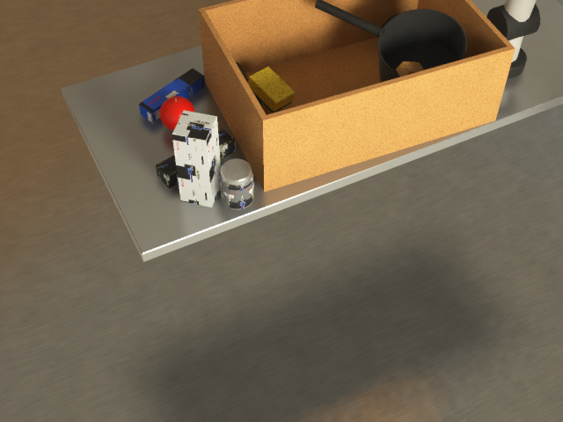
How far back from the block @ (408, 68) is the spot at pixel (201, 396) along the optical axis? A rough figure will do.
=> about 0.5 m
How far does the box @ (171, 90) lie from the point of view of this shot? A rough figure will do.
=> about 2.1 m
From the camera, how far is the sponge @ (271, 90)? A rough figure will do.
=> about 2.0 m
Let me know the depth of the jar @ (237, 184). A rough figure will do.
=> about 1.8 m
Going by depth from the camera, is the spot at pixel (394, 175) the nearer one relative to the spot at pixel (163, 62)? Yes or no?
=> no
